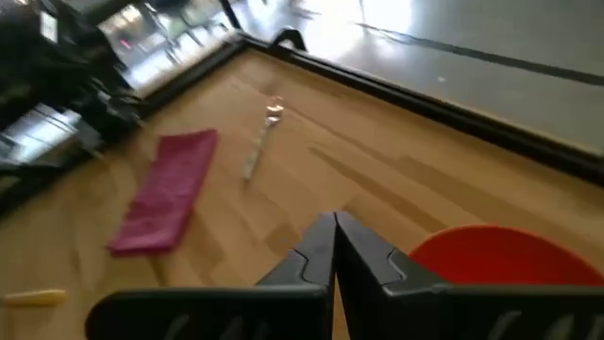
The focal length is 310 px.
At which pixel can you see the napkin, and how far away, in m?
(170, 192), 0.486 m

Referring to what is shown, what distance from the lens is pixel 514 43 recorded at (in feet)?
5.595

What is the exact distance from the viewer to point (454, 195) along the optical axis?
344 mm

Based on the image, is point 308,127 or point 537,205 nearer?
point 537,205

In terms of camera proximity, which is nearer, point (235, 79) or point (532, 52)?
point (235, 79)

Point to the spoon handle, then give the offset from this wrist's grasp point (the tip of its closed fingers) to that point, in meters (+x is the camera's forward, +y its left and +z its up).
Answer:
(37, 297), offset (0.322, 0.393, -0.159)

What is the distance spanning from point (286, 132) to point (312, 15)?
2911mm

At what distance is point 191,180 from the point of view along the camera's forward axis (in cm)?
48.7

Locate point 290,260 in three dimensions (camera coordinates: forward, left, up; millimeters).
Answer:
(70, 4, -20)

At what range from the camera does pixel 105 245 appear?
0.467 metres

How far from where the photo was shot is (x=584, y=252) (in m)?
0.270

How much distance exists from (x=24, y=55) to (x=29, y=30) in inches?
1.48

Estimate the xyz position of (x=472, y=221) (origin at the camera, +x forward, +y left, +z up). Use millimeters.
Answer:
(319, -173, -52)

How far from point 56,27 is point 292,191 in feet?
1.395

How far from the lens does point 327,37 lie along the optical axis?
2.567 metres

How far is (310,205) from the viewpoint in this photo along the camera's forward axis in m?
0.398

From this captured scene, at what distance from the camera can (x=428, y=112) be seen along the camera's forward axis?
16.89 inches

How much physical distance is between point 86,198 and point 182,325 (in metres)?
0.658

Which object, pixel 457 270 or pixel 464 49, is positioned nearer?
pixel 457 270
